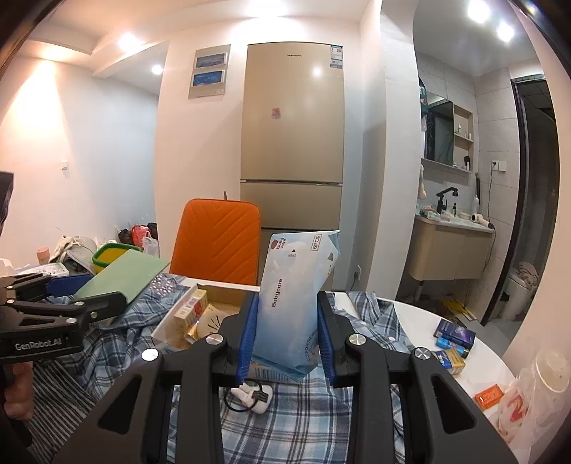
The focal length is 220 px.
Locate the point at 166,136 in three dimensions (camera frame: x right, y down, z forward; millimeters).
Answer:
(-974, -854, 1464)

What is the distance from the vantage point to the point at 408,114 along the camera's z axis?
0.956m

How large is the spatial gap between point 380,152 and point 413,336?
3.572 ft

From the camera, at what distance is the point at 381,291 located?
1.295 meters

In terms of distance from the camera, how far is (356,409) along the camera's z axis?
0.146ft

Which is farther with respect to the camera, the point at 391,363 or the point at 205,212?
the point at 205,212

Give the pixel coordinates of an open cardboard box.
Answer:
(214,307)

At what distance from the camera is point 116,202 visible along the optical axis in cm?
236.6

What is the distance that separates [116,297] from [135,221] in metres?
3.452

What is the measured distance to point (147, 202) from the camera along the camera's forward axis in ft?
9.694

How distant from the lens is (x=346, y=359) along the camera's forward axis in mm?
67

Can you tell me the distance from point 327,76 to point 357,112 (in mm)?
602

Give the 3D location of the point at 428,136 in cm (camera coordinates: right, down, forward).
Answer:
(112.0, -81.2, 130.1)

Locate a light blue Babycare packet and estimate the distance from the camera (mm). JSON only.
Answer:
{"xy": [293, 303], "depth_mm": 100}

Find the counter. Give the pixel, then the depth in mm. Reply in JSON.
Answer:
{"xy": [421, 314], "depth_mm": 424}

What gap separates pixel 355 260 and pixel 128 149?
3223 mm

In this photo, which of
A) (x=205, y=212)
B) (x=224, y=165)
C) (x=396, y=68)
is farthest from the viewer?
(x=224, y=165)

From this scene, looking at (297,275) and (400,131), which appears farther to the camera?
(400,131)

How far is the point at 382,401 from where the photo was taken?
44mm

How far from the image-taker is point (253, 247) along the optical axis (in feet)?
2.252
